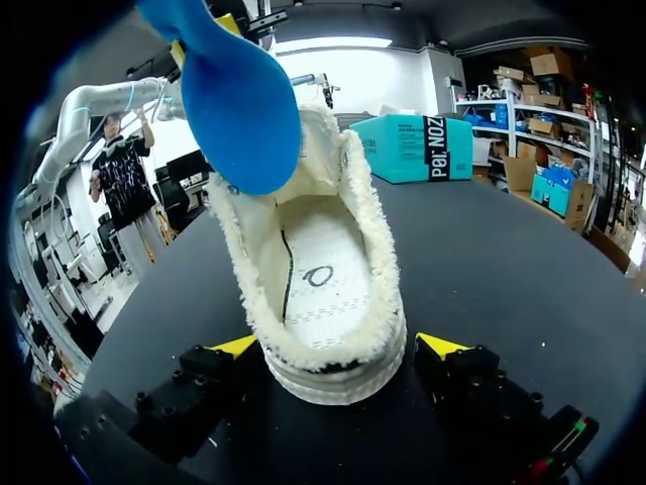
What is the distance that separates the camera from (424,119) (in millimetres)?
337

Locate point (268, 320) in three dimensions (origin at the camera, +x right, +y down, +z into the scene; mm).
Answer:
(-26, 24, 76)

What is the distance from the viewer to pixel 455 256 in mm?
173

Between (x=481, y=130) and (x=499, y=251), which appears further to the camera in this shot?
(x=481, y=130)

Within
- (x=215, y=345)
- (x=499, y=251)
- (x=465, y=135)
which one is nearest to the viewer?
(x=215, y=345)

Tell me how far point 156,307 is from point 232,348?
0.170 m

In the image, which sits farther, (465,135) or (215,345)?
(465,135)

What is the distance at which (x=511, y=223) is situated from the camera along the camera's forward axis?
21.4 cm

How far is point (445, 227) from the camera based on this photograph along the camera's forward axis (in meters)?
0.221

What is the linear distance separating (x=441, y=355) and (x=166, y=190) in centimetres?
298.0

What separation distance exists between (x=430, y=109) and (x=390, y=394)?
4119 mm

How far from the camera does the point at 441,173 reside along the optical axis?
40.5 cm

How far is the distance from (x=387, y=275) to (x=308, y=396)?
2.47 inches

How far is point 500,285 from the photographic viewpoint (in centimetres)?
13.0

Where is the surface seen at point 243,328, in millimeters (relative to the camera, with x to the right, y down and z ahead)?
(-66, 50, 134)

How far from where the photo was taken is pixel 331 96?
1443 mm

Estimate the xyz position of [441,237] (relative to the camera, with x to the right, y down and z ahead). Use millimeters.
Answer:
(110, -21, 204)

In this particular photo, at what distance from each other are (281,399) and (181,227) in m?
2.674

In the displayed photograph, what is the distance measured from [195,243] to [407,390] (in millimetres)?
352

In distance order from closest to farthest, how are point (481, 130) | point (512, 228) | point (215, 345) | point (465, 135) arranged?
point (215, 345) → point (512, 228) → point (465, 135) → point (481, 130)

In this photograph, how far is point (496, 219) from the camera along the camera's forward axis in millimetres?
228

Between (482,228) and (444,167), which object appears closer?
(482,228)

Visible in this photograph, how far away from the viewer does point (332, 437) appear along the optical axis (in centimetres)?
7.0
